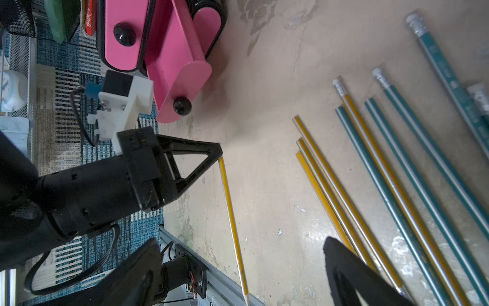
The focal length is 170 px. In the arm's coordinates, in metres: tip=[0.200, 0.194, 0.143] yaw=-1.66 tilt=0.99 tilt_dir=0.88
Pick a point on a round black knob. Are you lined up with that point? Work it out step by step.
Round black knob: at (182, 105)
Where the gripper would land if lowered straight down: (339, 208)
Offset right in the image ≈ -0.212 m
Offset up in the image ≈ 0.128 m
Image right, in the arm's axes = (cos(yaw), sin(yaw)) = (cos(-1.66), sin(-1.66)) = (-0.089, -0.996)
Image up, in the arm's axes = (-sin(yaw), cos(yaw)) = (0.996, -0.089)
Move = offset right × image right + offset up × image up = -0.212 × (-0.089, -0.996) + 0.128 × (0.996, -0.089) = (0.146, 0.200) m
New position = tip + move = (0.200, 0.194) + (0.146, 0.200) = (0.346, 0.394) m
Distance to move = √(0.146² + 0.200²) = 0.248 m
Lined up (within 0.02 m)? 0.248 ≥ 0.02, so no
